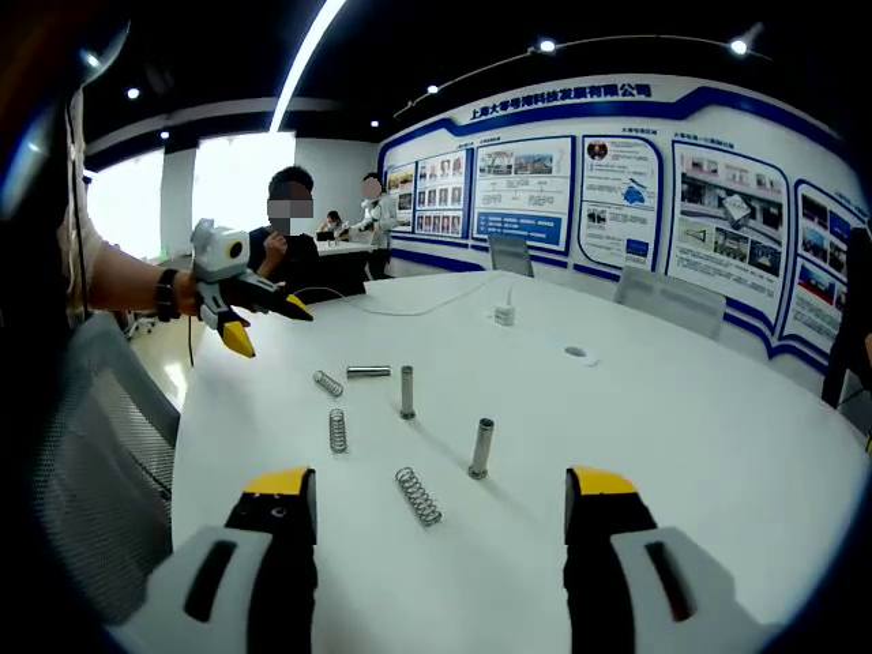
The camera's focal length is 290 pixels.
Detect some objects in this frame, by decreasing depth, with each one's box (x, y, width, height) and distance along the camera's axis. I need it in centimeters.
- blue white poster: [386, 164, 30, 68], 387.8 cm
- blue white poster: [414, 150, 53, 88], 320.5 cm
- blue white poster: [473, 136, 101, 115], 230.6 cm
- gray mesh chair: [488, 236, 46, 42], 207.6 cm
- blue white poster: [579, 136, 82, 134], 169.9 cm
- white power socket: [493, 305, 23, 22], 56.5 cm
- metal pin: [346, 365, 45, 14], 36.4 cm
- metal spring: [313, 371, 30, 25], 33.3 cm
- metal pin: [401, 365, 15, 55], 29.3 cm
- metal spring: [328, 409, 19, 45], 26.0 cm
- metal pin: [469, 418, 26, 62], 21.8 cm
- metal spring: [395, 467, 48, 60], 19.4 cm

